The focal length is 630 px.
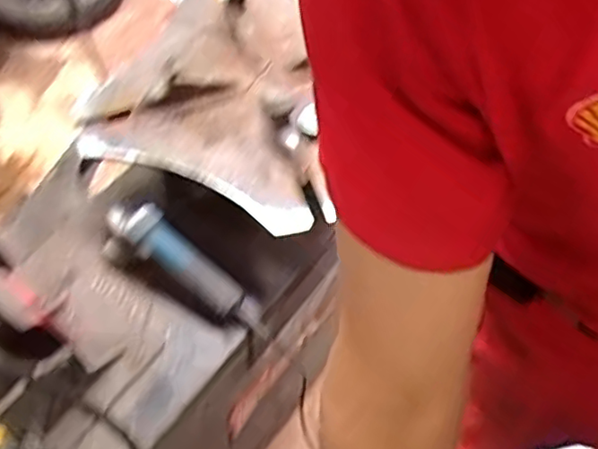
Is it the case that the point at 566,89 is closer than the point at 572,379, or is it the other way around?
the point at 566,89

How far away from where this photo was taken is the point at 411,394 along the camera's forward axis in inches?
14.38

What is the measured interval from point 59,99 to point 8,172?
12.64 inches

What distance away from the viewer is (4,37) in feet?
7.365

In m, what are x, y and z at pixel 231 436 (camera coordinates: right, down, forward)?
(-0.125, 0.395, 1.172)

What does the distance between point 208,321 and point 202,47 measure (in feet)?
1.628

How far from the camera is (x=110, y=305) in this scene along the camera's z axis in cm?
103.2

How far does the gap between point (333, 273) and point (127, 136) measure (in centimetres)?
44.6

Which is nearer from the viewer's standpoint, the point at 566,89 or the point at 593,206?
the point at 566,89

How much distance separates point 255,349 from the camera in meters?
1.031

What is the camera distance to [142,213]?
40.47 inches

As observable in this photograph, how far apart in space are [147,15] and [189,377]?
68.63 inches

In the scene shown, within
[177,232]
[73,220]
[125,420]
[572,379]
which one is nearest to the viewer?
[572,379]

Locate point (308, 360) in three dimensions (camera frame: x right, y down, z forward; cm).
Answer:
(2.0, 27.8, 128.7)

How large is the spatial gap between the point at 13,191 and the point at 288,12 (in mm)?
1122

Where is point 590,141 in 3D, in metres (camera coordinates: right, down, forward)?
(0.114, -0.032, 0.246)

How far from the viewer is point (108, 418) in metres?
0.932

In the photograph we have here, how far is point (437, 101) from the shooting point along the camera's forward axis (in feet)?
0.812

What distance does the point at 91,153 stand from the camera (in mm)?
1050

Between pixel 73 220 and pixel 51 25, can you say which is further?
pixel 51 25

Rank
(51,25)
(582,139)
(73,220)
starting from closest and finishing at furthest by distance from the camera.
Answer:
(582,139) → (73,220) → (51,25)

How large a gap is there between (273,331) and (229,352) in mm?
91

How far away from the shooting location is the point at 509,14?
204 millimetres
